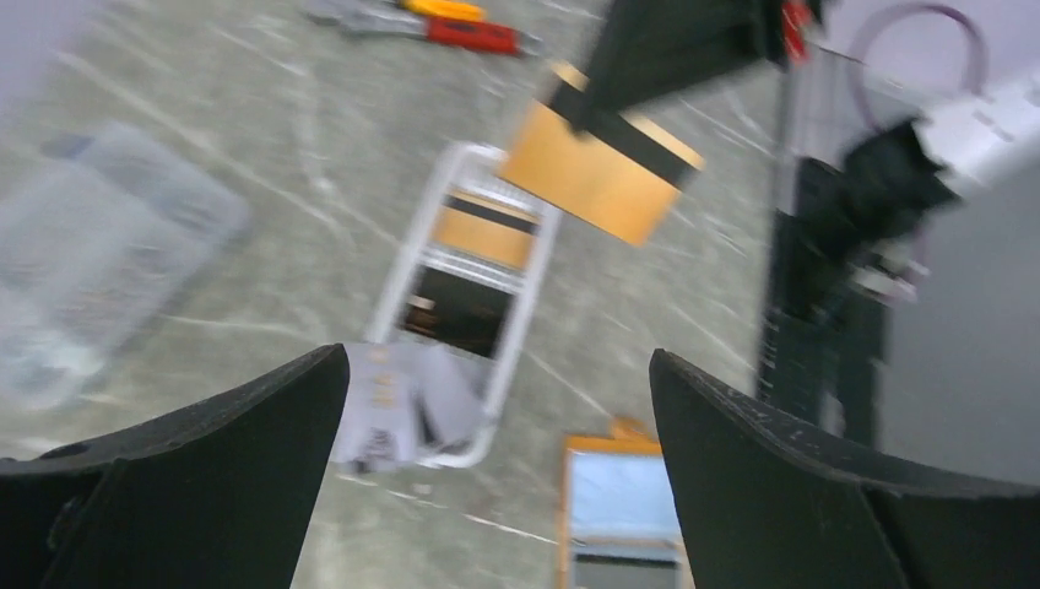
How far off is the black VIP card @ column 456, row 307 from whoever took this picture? about 451 mm
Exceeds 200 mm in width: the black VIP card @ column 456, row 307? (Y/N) N
